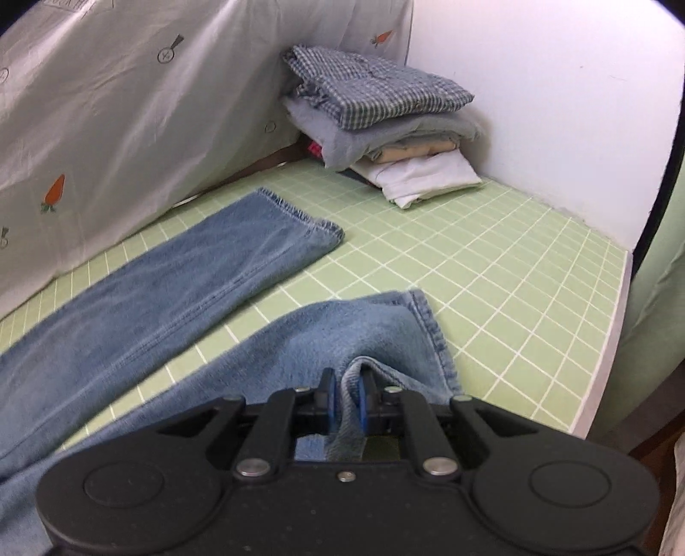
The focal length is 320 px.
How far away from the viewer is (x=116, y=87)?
0.293 meters

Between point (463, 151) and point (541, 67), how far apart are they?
26.5 cm

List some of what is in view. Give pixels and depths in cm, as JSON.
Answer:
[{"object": "carrot-print sheet", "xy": [129, 99], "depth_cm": 31.9}]

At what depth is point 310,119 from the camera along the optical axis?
47.4 centimetres

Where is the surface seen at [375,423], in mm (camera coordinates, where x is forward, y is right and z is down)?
(89, 8, 38)

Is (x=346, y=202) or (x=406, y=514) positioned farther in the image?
(x=346, y=202)

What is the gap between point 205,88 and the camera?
1.286 ft

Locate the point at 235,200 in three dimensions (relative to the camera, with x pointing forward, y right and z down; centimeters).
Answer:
(53.1, -20.4, -17.1)

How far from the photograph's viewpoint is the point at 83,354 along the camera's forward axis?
26.8 centimetres

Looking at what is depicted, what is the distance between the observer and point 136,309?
31.8 cm

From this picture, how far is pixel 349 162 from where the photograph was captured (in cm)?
44.8

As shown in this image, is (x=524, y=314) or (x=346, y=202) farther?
(x=346, y=202)

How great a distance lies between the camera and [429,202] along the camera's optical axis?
50.1 centimetres

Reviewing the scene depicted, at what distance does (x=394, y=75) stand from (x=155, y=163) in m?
0.426

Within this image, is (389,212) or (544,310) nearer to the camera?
(544,310)

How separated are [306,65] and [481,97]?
0.354m

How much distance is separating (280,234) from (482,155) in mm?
464

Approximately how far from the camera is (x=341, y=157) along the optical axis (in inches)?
17.35
